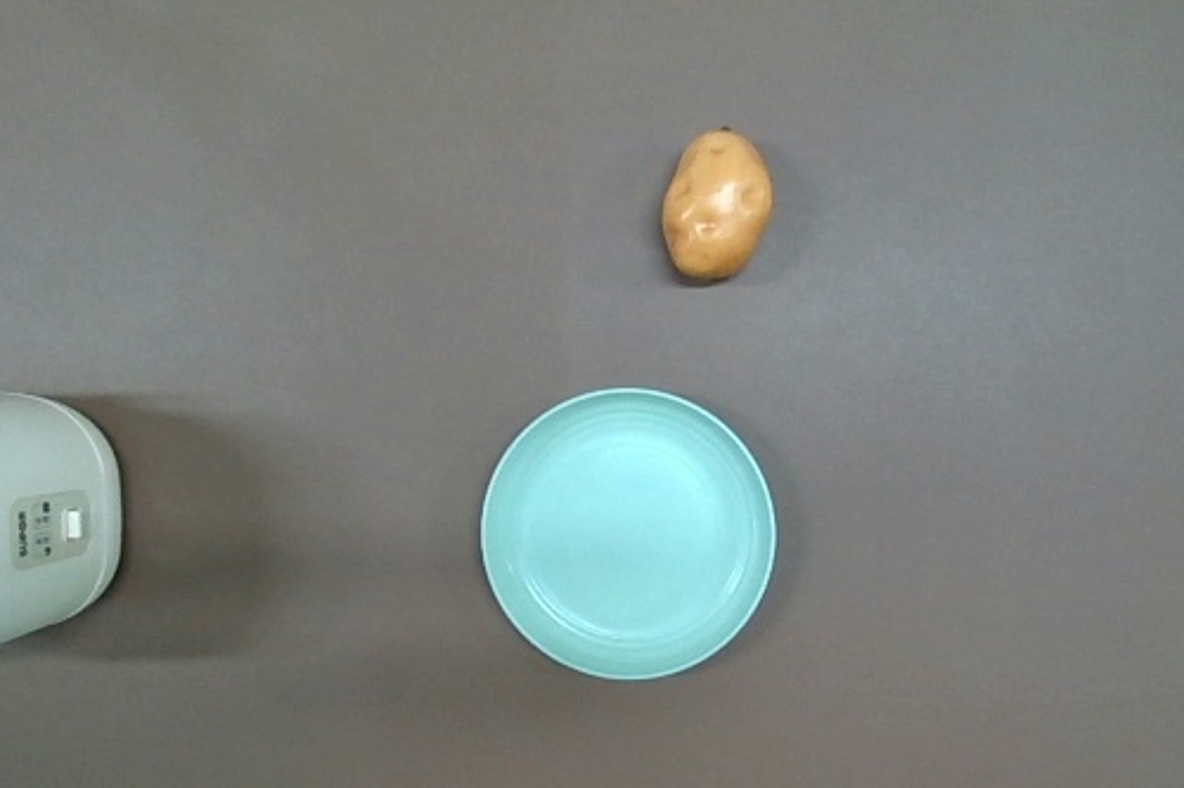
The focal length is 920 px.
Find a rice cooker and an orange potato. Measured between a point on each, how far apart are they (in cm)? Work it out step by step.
Rice cooker: at (8, 528), depth ≈ 51.9 cm
Orange potato: at (718, 207), depth ≈ 56.1 cm
Offset across the image ≈ 45.4 cm
Depth offset = 56.1 - 51.9 = 4.2 cm
Total distance = √(offset across the image² + depth offset²) = √(45.4² + 4.2²) = 45.6 cm
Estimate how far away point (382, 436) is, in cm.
63.5
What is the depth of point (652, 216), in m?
0.614
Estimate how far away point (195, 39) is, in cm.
60.8
